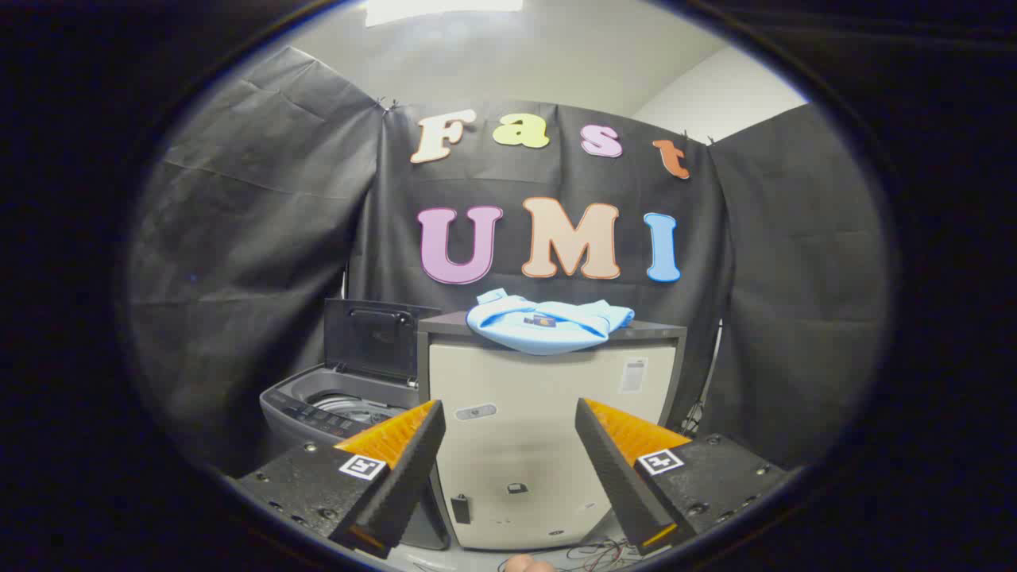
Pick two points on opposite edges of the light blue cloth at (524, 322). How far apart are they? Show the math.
True size ≈ 17.2 cm
Edge pixels: (466, 316), (610, 332)
Apparent size = √((610 - 466)² + (332 - 316)²) = 145 px
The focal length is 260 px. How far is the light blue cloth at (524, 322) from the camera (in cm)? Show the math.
Depth = focal length · true size / apparent size = 260 · 17.2 / 145 = 30.8 cm
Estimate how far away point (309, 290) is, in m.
0.644
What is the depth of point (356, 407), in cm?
53.3
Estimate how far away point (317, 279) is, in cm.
68.0
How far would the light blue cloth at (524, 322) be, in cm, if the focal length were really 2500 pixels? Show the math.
Depth = focal length · true size / apparent size = 2500 · 17.2 / 145 = 296.6 cm
